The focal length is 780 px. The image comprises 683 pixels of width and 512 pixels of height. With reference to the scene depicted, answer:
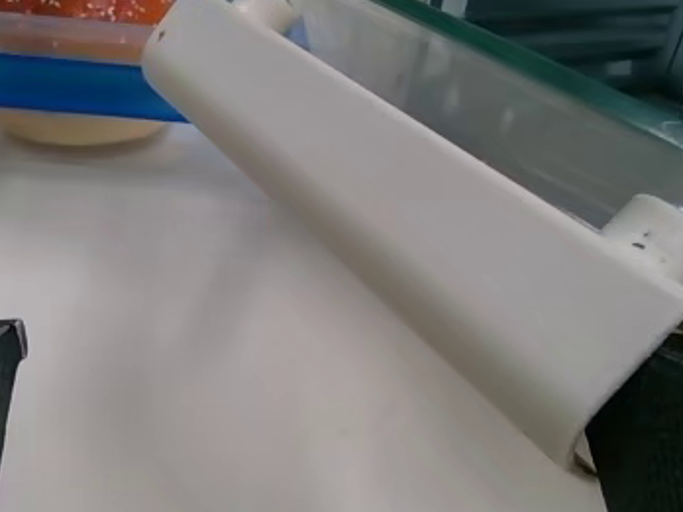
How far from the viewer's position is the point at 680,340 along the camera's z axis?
83mm

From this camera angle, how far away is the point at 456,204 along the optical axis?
0.335 ft

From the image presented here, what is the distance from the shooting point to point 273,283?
282mm

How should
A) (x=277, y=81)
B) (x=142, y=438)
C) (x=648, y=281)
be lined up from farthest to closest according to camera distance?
(x=142, y=438) → (x=277, y=81) → (x=648, y=281)

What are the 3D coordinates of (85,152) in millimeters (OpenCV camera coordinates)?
(-120, -49, 357)

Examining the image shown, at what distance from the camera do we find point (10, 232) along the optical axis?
11.50 inches

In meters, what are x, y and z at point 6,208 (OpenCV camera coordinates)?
(-0.137, -0.020, 0.306)

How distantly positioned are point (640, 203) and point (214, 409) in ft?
0.503

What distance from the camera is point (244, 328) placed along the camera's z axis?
0.257 metres

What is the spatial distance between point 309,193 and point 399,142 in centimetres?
1.6

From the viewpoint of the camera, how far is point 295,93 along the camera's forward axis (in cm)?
12.9

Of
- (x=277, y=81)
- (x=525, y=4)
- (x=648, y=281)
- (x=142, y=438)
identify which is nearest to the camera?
(x=648, y=281)

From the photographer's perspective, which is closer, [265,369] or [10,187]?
[265,369]

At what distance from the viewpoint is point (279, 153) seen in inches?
4.89

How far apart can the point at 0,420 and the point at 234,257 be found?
20.6 centimetres

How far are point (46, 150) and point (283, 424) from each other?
0.665 feet

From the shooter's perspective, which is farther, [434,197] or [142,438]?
[142,438]

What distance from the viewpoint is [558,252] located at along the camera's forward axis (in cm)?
9.2

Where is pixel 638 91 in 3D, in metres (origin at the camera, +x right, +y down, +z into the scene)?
(0.139, -0.077, 0.384)

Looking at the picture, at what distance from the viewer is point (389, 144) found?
11.3 centimetres

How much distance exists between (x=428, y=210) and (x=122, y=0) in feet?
0.874

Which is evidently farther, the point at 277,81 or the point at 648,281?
the point at 277,81

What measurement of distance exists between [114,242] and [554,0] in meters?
0.201
